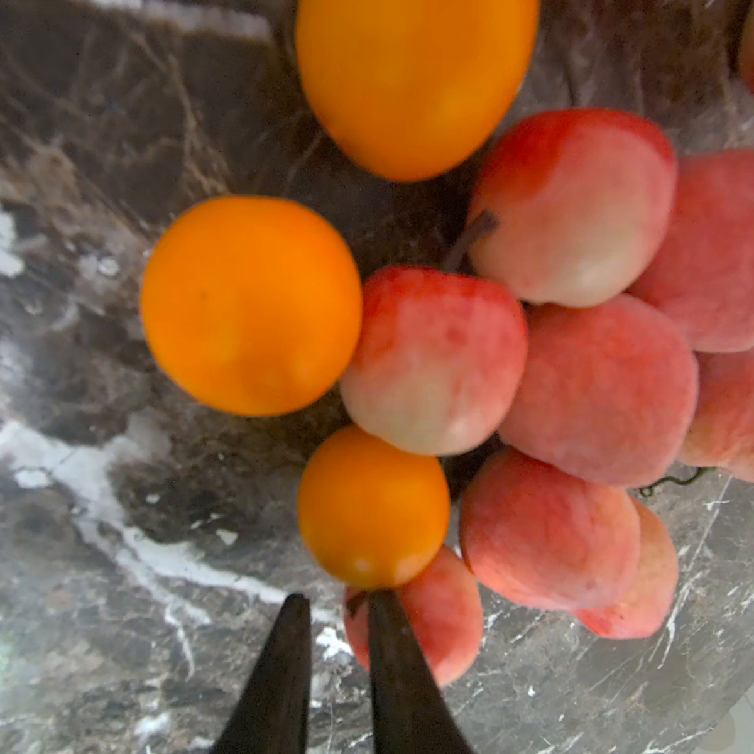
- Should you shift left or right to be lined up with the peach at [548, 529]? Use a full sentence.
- With the gripper as reference, the peach at [548, 529] sits to the right.
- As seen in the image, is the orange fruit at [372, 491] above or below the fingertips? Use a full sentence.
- The orange fruit at [372, 491] appears above the fingertips in the image.
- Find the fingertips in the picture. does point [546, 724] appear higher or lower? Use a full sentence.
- Point [546, 724] is lower in the picture.
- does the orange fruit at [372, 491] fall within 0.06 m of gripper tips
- Yep
